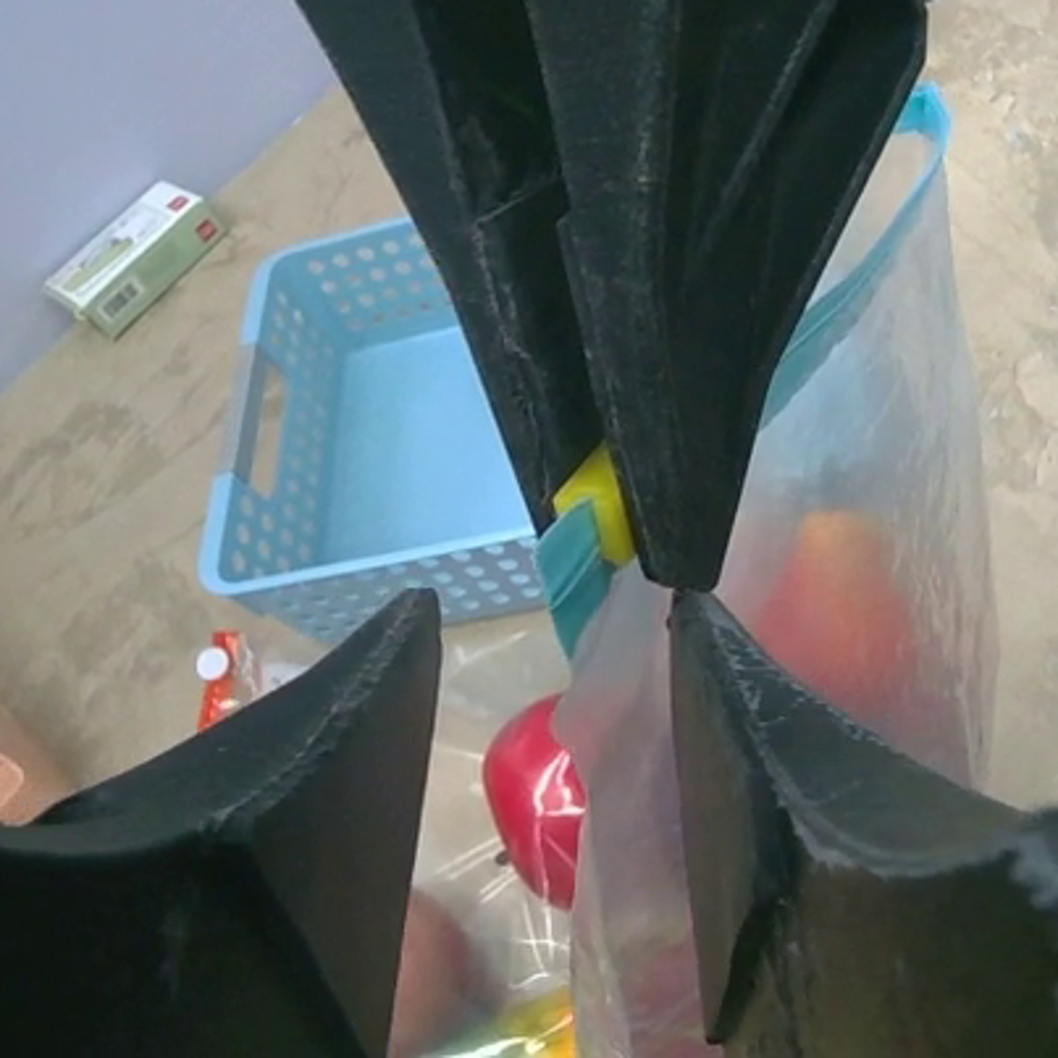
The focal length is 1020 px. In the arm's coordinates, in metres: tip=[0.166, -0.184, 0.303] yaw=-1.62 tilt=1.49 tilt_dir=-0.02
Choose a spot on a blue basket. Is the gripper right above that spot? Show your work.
Blue basket: pixel (381, 492)
Going straight down, the gripper lands at: (801, 969)
Gap right in the picture ≈ -0.195 m
Gap up in the picture ≈ 0.239 m
Picture right, in the arm's axes = (cos(yaw), sin(yaw)) = (cos(-1.62), sin(-1.62)) = (-0.049, -0.999)
Picture up, in the arm's axes = (-sin(yaw), cos(yaw)) = (0.999, -0.049)
Move = gap right * picture right + gap up * picture up = -0.195 * (-0.049, -0.999) + 0.239 * (0.999, -0.049) = (0.248, 0.183) m
Target = tip + move = (0.166, -0.184) + (0.248, 0.183) = (0.414, -0.001) m
Distance to move = sqrt(0.248^2 + 0.183^2) = 0.308 m
Lined up (within 0.02 m)? 0.308 >= 0.02, so no
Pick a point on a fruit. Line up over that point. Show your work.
Fruit: pixel (534, 794)
Going straight down, the gripper lands at: (801, 969)
Gap right in the picture ≈ -0.078 m
Gap up in the picture ≈ 0.047 m
Picture right, in the arm's axes = (cos(yaw), sin(yaw)) = (cos(-1.62), sin(-1.62)) = (-0.049, -0.999)
Picture up, in the arm's axes = (-sin(yaw), cos(yaw)) = (0.999, -0.049)
Move = gap right * picture right + gap up * picture up = -0.078 * (-0.049, -0.999) + 0.047 * (0.999, -0.049) = (0.051, 0.076) m
Target = tip + move = (0.166, -0.184) + (0.051, 0.076) = (0.217, -0.108) m
Distance to move = sqrt(0.051^2 + 0.076^2) = 0.092 m
Lined up already (within 0.02 m)? 0.092 >= 0.02, so no
